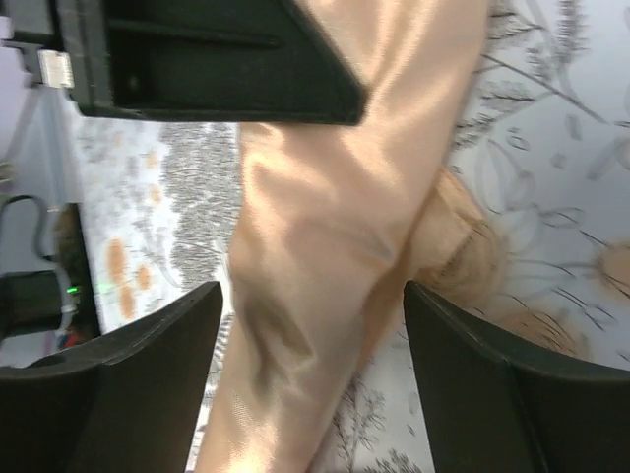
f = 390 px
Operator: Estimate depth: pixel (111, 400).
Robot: 0.070 meters.
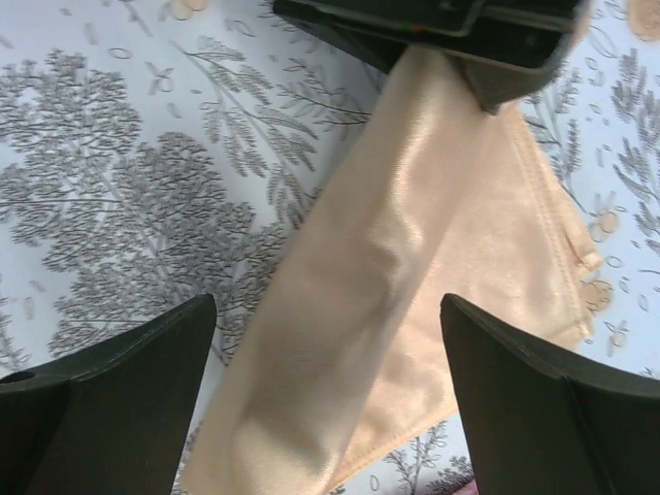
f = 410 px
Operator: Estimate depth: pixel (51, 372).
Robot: 0.077 meters.
